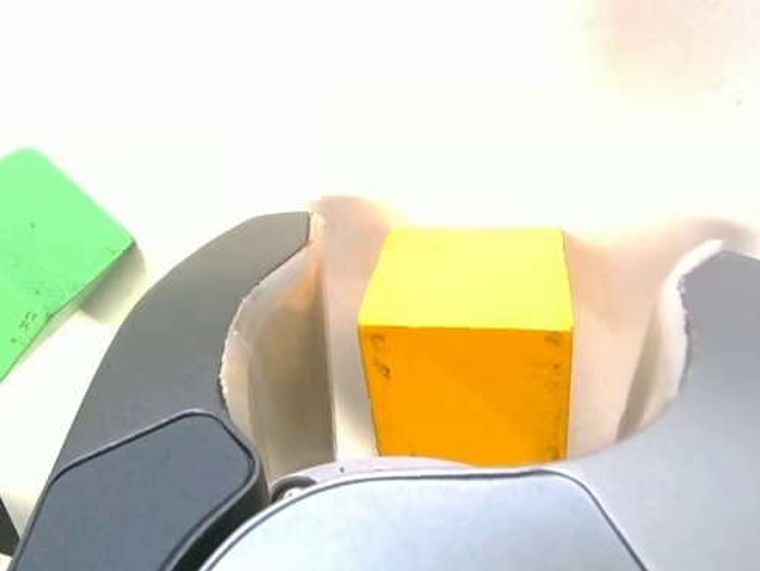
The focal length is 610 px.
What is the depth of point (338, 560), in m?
0.054
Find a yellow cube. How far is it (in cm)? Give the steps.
Location: (464, 345)
Opposite edges: (360, 346), (571, 346)
Size in the image = 571 - 360 = 211 px
Real size ≈ 3.9 cm
Distance from the camera = focal length * real size / size in the image = 610 * 3.9 / 211 = 11.3 cm
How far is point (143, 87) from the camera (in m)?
0.152
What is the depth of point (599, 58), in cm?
12.0
